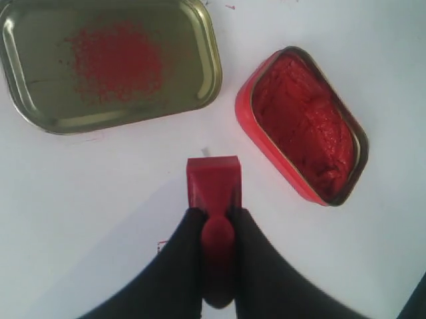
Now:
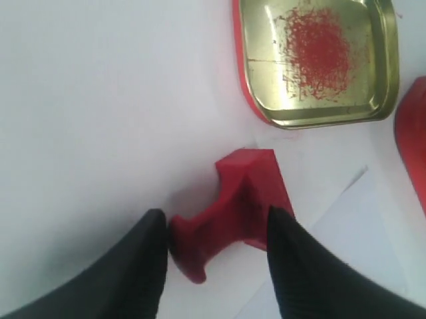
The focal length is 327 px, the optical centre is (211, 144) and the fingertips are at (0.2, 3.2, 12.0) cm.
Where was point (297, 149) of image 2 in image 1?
[104, 147]
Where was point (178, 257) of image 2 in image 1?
out of view
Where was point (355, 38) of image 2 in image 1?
[166, 39]
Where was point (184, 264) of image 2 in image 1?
out of view
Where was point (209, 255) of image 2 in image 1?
out of view
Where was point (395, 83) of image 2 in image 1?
[219, 72]
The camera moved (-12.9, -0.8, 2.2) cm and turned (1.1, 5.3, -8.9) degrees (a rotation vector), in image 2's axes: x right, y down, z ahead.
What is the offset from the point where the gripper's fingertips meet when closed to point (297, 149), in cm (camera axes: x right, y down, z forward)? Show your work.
Match in image 1: (104, 147)
Lens distortion: small
Without the rotation = (104, 147) rotated by (-1.1, -5.3, 8.9) degrees = (70, 134)
Parallax in x = 70 - 297 = -227 px
Pixels from centre = 70 - 211 = -141 px
Depth = (focal length * move right - pixels from centre * move ahead) / parallax = (327 * (-12.9) - (-141) * 2.2) / (-227) = (-4218.3 - (-310.2)) / (-227) = -3908.1 / (-227) = 17.2 cm
Right of the camera = (x - centre x) * depth / focal length = (297 - 211) * 17.2 / 327 = 4.5 cm
Down from the camera = (y - centre y) * depth / focal length = (149 - 144) * 17.2 / 327 = 0.3 cm
Offset = (right, down, depth) - fingertips = (4.5, 0.3, 17.2) - (0.2, 3.2, 12.0) = (4.3, -2.9, 5.2) cm
Between the fingers? no
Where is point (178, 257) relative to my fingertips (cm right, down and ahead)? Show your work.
Match in image 1: out of view, so can't triangulate
Estimated depth ≈ 12.3 cm
Right of the camera = (x - centre x) * depth / focal length = (178 - 211) * 12.3 / 327 = -1.2 cm
Down from the camera = (y - centre y) * depth / focal length = (257 - 144) * 12.3 / 327 = 4.3 cm
Offset = (right, down, depth) - fingertips = (-1.2, 4.3, 12.3) - (0.2, 3.2, 12.0) = (-1.4, 1.1, 0.3) cm
Between the fingers? maybe
